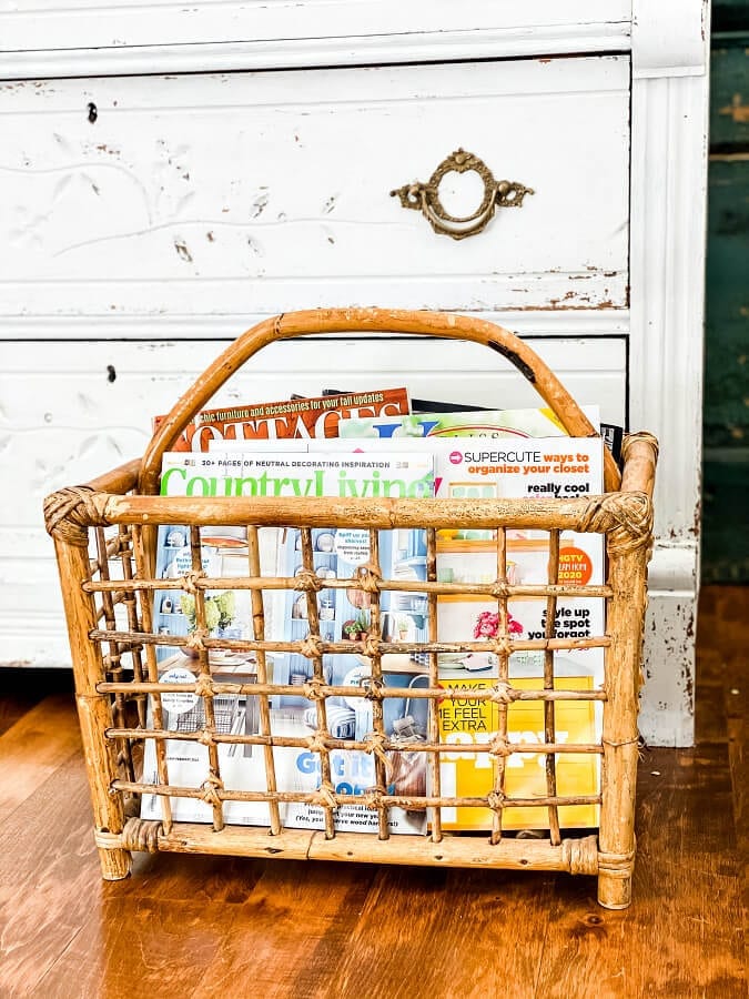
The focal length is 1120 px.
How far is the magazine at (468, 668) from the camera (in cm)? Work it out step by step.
Opposite edges: (466, 439), (466, 831)
True size ≈ 28.0 cm
Size in pixels = 831 − 439 = 392 px
Depth = focal length × true size / size in pixels = 1120 × 28.0 / 392 = 80.0 cm
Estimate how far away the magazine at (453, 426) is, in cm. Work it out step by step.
Opposite edges: (338, 424), (599, 423)
True size ≈ 20.0 cm
Size in pixels = √((599 − 338)² + (424 − 423)²) = 261 px
Depth = focal length × true size / size in pixels = 1120 × 20.0 / 261 = 85.8 cm
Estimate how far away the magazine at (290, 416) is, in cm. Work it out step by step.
Opposite edges: (181, 432), (410, 406)
True size ≈ 18.1 cm
Size in pixels = √((410 − 181)² + (432 − 406)²) = 230 px
Depth = focal length × true size / size in pixels = 1120 × 18.1 / 230 = 88.1 cm
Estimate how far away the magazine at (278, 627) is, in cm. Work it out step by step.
Opposite edges: (289, 441), (287, 827)
True size ≈ 27.6 cm
Size in pixels = √((289 − 287)² + (827 − 441)²) = 386 px
Depth = focal length × true size / size in pixels = 1120 × 27.6 / 386 = 80.1 cm
